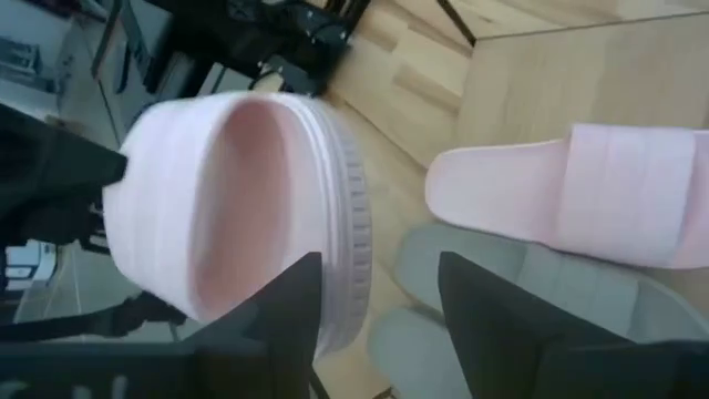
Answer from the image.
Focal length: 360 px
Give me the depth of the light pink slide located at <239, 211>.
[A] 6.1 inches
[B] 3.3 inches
A

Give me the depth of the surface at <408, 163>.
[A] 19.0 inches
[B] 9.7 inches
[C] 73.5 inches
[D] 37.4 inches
A

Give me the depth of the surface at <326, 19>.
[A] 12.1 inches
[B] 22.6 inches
B

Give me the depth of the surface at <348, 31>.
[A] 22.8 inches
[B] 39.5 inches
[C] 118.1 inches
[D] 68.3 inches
A

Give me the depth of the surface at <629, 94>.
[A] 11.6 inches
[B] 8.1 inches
A

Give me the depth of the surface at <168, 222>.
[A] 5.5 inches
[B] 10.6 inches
A

